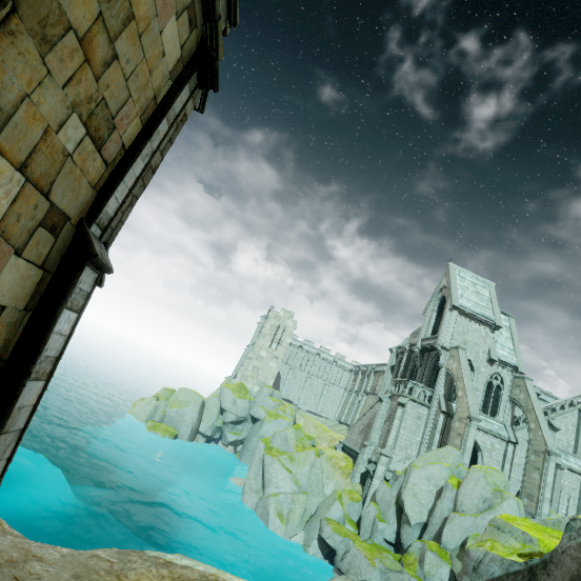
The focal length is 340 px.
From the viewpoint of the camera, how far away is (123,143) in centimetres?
608

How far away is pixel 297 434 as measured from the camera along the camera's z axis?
102 feet

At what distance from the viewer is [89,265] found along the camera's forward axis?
19.1 ft

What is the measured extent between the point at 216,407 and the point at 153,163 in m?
43.8

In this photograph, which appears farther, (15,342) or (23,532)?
(23,532)

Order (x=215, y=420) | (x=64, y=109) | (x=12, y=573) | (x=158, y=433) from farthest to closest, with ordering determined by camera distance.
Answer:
1. (x=215, y=420)
2. (x=158, y=433)
3. (x=12, y=573)
4. (x=64, y=109)

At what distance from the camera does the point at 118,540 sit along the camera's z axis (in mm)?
19359

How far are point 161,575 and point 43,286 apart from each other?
792cm

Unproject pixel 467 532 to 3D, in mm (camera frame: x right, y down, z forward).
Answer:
(9750, 13276, 18246)

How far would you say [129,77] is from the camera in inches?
215

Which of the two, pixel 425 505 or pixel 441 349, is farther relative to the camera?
pixel 441 349

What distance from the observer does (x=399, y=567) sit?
18.9 metres

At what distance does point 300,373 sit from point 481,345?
37.8m

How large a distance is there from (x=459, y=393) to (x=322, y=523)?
14.7m

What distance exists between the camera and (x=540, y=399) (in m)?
35.3

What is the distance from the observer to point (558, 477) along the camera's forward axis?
96.2 feet

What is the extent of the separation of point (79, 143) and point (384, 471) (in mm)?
30154

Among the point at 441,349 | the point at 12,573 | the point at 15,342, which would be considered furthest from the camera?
the point at 441,349

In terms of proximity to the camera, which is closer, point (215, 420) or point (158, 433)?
point (158, 433)

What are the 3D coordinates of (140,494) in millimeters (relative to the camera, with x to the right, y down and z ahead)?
(-14080, 19197, 31635)

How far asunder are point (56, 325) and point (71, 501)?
20.9 meters

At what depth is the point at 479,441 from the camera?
1140 inches

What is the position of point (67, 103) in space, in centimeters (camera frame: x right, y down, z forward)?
(-294, -246, 451)
